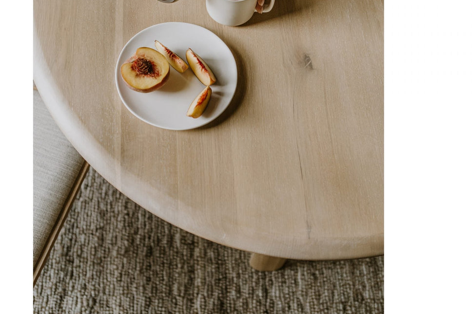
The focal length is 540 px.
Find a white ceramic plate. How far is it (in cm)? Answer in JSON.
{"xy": [177, 82], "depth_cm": 83.7}
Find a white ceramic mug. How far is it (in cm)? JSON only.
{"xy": [238, 5], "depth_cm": 81.7}
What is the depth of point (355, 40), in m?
0.896
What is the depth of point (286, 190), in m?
0.784
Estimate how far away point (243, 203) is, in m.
0.775
